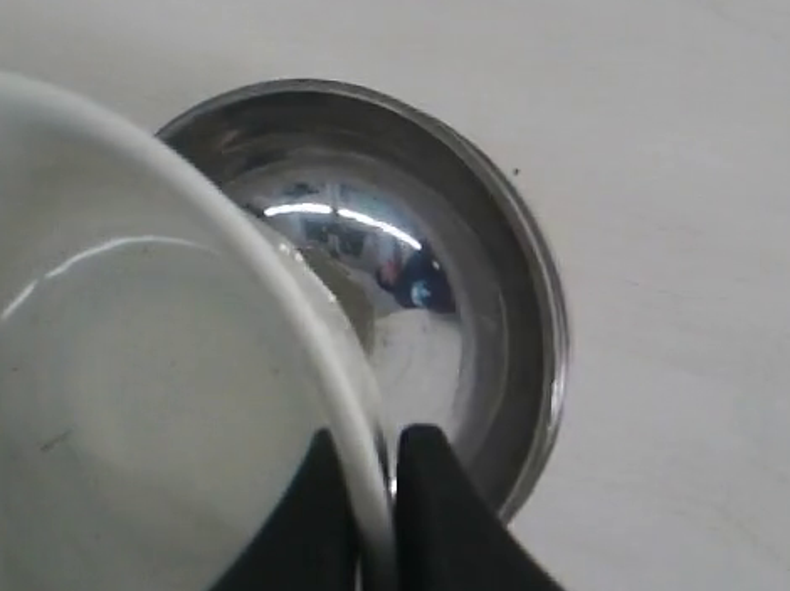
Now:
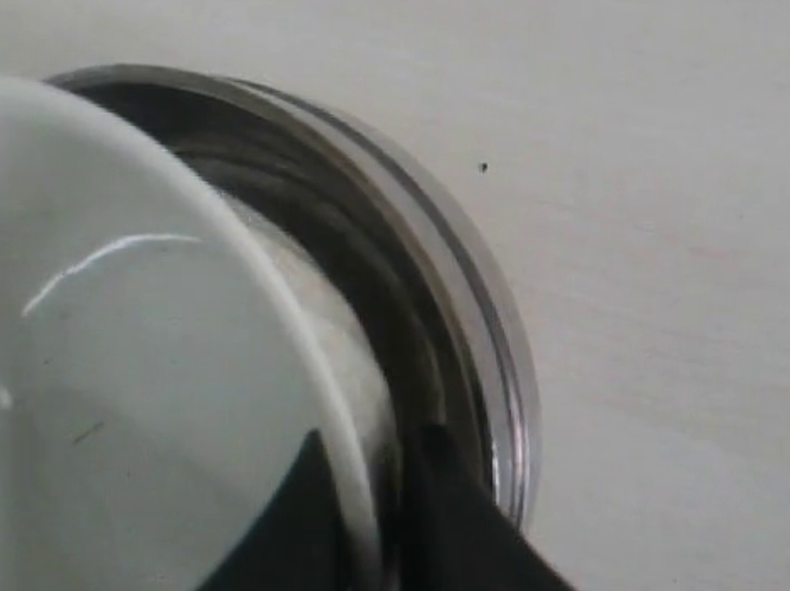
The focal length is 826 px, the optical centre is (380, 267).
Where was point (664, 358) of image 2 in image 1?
[667, 314]
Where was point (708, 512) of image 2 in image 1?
[701, 429]
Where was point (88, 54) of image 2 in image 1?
[213, 88]
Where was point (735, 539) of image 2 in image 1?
[721, 449]
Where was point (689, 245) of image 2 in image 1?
[685, 229]
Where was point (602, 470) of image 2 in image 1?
[620, 401]
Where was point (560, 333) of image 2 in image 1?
[588, 297]
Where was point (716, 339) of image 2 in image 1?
[705, 298]
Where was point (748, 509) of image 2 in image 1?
[731, 425]
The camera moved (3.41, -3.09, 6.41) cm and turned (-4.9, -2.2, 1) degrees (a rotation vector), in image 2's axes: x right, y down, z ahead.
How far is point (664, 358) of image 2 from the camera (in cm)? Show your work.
Match in image 1: (667, 314)
Lens distortion: small
With the camera's turn undone = (667, 314) rotated by (4.9, 2.2, -1) degrees = (703, 238)
Shift in y = 238 - 358 = -120 px
Pixels from centre = 238 - 267 = -29 px
Depth = (focal length * move down - pixels from centre * move ahead) / shift = (826 * (-3.09) - (-29) * 6.41) / (-120) = (-2552.34 - (-185.89)) / (-120) = -2366.45 / (-120) = 19.7 cm
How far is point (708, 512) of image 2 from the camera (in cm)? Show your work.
Match in image 1: (701, 429)
Lens distortion: small
With the camera's turn undone = (701, 429) rotated by (4.9, 2.2, -1) degrees = (736, 353)
Shift in y = 353 - 512 = -159 px
Pixels from centre = 353 - 267 = 86 px
Depth = (focal length * move down - pixels from centre * move ahead) / shift = (826 * (-3.09) - 86 * 6.41) / (-159) = (-2552.34 - 551.26) / (-159) = -3103.6 / (-159) = 19.5 cm
